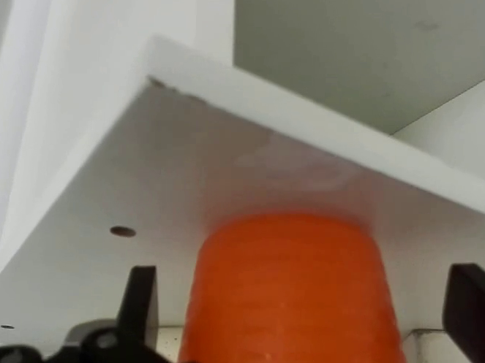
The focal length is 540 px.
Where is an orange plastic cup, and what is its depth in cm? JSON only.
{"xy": [291, 307], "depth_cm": 14.0}
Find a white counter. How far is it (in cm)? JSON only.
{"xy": [166, 182], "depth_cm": 14.1}
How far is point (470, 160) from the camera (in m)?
0.486
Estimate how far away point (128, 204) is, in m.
0.155
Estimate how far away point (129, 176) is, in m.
0.140
